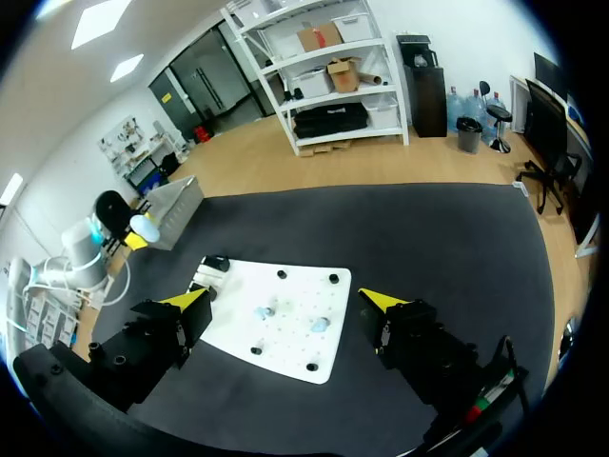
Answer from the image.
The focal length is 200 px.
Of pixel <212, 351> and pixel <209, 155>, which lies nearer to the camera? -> Pixel <212, 351>
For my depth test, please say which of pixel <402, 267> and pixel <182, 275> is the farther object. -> Pixel <182, 275>
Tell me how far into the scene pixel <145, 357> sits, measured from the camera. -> 0.043 metres
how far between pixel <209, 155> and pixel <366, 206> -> 3.657 metres
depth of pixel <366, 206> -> 0.337 metres
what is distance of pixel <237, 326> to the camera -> 0.270 metres
